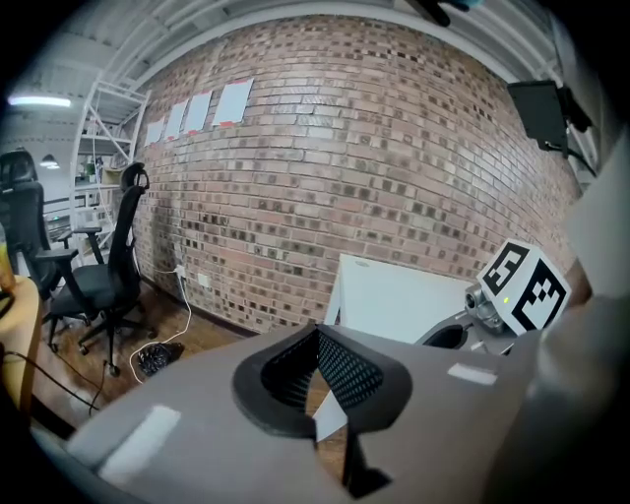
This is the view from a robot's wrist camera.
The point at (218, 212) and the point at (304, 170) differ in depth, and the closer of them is the point at (304, 170).
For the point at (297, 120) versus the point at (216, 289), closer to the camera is the point at (297, 120).
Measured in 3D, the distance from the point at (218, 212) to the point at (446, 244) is 48.1 inches.
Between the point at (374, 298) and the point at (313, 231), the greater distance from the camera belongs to the point at (313, 231).
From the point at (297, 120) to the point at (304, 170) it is 10.1 inches.
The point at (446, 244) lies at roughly 23.6 inches from the camera.
